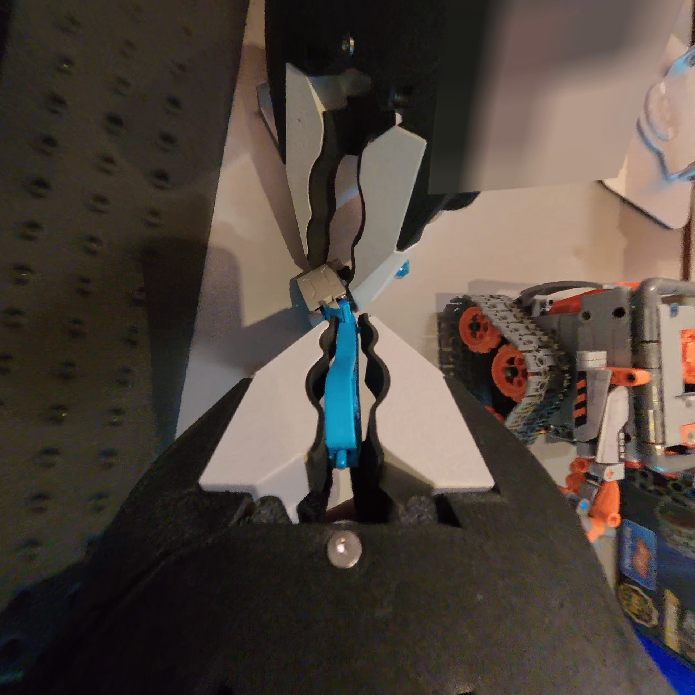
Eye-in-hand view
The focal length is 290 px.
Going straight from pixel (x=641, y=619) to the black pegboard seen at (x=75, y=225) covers 54 cm.
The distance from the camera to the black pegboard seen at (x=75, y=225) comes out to 15 cm.
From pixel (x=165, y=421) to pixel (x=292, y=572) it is 15 cm.
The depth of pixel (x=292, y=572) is 5 cm.
